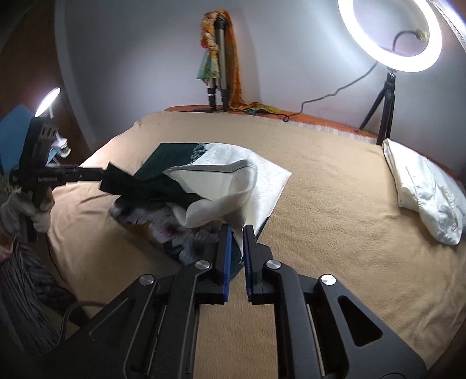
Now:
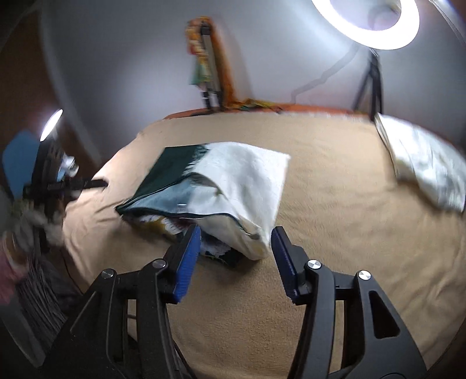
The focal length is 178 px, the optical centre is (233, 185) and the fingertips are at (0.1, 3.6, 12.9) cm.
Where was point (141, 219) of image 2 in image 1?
[128, 219]
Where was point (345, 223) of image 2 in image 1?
[346, 250]
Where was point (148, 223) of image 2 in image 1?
[135, 225]
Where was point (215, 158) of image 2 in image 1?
[212, 160]
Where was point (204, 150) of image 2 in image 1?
[203, 150]
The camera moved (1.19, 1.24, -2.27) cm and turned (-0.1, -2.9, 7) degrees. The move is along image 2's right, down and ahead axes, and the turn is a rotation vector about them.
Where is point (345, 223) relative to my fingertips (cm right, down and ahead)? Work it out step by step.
In image 1: (346, 250)
Lens distortion: too large to triangulate
Depth ~ 19.1 cm
Right of the camera ~ 14.3 cm
Down from the camera ~ 4.9 cm
From the fingertips = (right, down, depth) - fingertips = (14.3, 4.9, 19.1) - (0.1, 3.6, 12.9) = (14.2, 1.3, 6.2) cm
If I closed now, would that point be between the fingertips? no
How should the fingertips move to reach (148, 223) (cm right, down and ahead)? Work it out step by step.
In image 1: (135, 225)
Lens distortion: too large to triangulate
Depth ~ 24.5 cm
Right of the camera ~ -12.9 cm
Down from the camera ~ 5.8 cm
From the fingertips = (right, down, depth) - fingertips = (-12.9, 5.8, 24.5) - (0.1, 3.6, 12.9) = (-13.0, 2.2, 11.6) cm
If I closed now, would that point be between the fingertips? no
